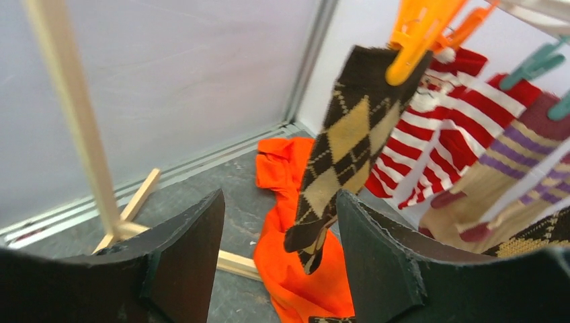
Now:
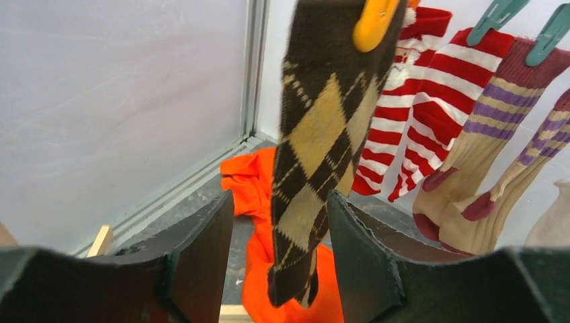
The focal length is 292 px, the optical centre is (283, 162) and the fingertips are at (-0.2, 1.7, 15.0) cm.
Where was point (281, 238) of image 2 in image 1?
[305, 202]
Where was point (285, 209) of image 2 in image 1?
[312, 182]
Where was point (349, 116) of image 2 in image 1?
[372, 126]
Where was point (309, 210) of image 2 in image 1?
[329, 189]
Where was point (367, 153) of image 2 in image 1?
[387, 160]
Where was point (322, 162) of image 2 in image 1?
[346, 154]
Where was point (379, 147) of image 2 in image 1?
[399, 158]
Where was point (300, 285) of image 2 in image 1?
[307, 242]
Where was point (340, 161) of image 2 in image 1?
[360, 157]
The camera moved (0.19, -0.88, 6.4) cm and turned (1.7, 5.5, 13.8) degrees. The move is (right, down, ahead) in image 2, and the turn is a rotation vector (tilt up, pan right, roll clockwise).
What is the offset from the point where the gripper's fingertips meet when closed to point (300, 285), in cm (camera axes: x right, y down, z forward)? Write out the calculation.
In image 1: (307, 242)
Lens distortion: small
Without the rotation = (307, 242) rotated by (-1.7, -5.5, -13.8) degrees = (299, 246)
Disparity in y = 246 - 285 = -39 px
Pixels from centre = 246 - 162 = 84 px
Depth = (focal length * move down - pixels from centre * move ahead) / disparity = (292 * (-0.88) - 84 * 6.4) / (-39) = (-256.96 - 537.6) / (-39) = -794.56 / (-39) = 20.4 cm
Right of the camera = (x - centre x) * depth / focal length = (300 - 283) * 20.4 / 292 = 1.2 cm
Down from the camera = (y - centre y) * depth / focal length = (285 - 162) * 20.4 / 292 = 8.6 cm
Offset = (right, down, depth) - fingertips = (1.2, 8.6, 20.4) - (-0.2, 1.7, 15.0) = (1.4, 6.9, 5.4) cm
Would the fingertips close on that exact spot? no
